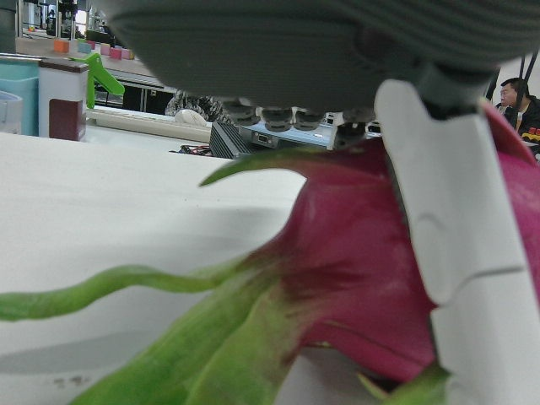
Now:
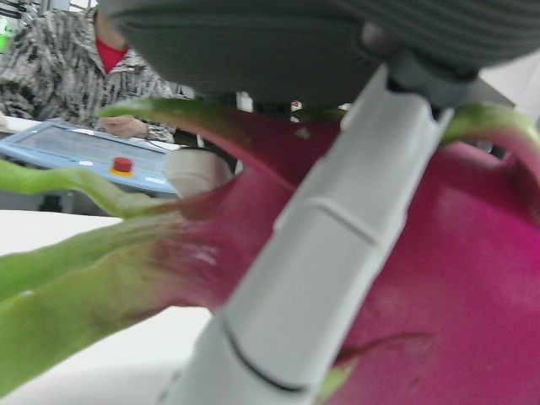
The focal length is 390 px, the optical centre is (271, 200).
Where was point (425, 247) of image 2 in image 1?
out of view
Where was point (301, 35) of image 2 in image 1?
moved
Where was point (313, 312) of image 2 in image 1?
out of view
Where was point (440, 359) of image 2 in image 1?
out of view
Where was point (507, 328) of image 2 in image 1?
out of view
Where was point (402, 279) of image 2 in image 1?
out of view
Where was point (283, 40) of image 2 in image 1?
moved
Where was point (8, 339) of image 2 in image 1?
out of view
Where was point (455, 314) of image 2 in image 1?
out of view
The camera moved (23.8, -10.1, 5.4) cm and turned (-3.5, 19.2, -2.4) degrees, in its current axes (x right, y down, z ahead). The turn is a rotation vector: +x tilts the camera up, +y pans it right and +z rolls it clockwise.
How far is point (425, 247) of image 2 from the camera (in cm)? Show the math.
In image 1: out of view, so can't triangulate
Depth by eye ~ 11.3 cm
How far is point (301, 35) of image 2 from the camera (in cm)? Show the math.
In image 1: it moved, so can't triangulate
Depth by eye ~ 9.4 cm
